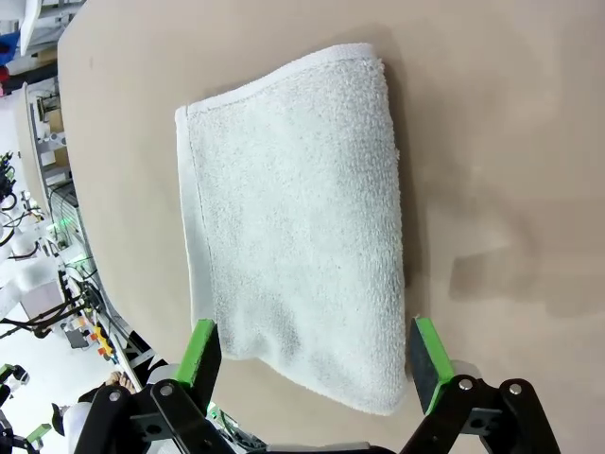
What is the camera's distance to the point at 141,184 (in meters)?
0.35

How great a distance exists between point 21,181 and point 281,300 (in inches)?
145.57

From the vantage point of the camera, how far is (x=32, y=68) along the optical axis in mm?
3013

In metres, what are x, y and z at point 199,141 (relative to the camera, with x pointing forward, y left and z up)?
(0.213, 0.068, 0.060)

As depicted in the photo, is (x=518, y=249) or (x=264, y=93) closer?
(x=518, y=249)

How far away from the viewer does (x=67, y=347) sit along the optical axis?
2648mm

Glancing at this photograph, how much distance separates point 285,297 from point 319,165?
9.3 cm

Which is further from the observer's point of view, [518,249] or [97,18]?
[97,18]

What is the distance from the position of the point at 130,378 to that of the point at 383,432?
1911mm

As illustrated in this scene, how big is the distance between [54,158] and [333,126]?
3772 millimetres

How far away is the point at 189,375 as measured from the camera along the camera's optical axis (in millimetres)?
107

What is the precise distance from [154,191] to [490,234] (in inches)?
12.05

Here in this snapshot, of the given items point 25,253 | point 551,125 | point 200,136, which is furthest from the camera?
point 25,253

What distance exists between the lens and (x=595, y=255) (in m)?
0.10

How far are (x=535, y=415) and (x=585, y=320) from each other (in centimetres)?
7.2

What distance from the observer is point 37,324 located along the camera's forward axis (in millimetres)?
1327

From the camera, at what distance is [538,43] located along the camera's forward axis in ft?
0.31

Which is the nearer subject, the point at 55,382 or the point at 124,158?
the point at 124,158

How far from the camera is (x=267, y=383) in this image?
0.31 meters

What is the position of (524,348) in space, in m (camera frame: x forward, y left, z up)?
(0.139, -0.110, -0.057)

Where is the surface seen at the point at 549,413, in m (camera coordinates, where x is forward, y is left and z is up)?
(0.135, -0.136, -0.100)

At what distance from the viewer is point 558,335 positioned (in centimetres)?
12.5

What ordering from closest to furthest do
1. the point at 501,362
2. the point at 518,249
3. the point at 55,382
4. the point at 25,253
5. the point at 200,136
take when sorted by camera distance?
the point at 518,249
the point at 501,362
the point at 200,136
the point at 25,253
the point at 55,382
